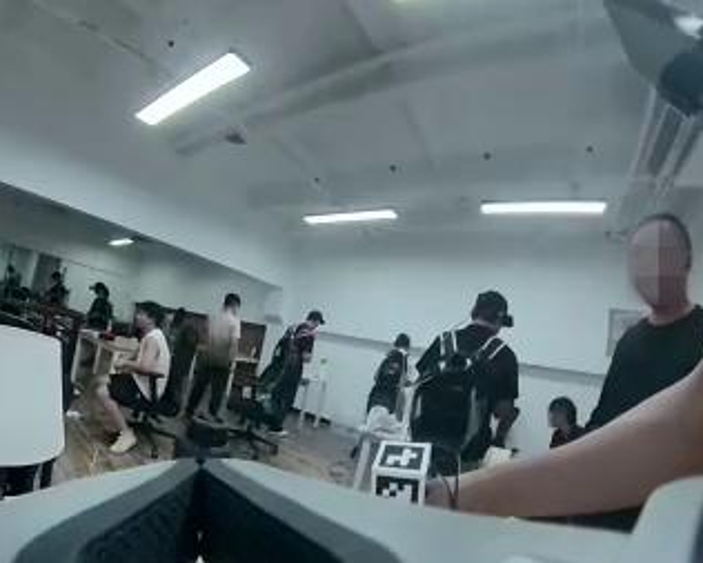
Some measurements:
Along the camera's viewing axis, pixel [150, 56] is 2472 mm out.
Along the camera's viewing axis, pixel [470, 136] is 3469 mm out.
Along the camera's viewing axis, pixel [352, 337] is 5049 mm out.
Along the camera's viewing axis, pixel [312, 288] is 5498 mm out.
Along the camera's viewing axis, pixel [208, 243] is 4246 mm out.
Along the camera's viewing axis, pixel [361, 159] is 4013 mm out.
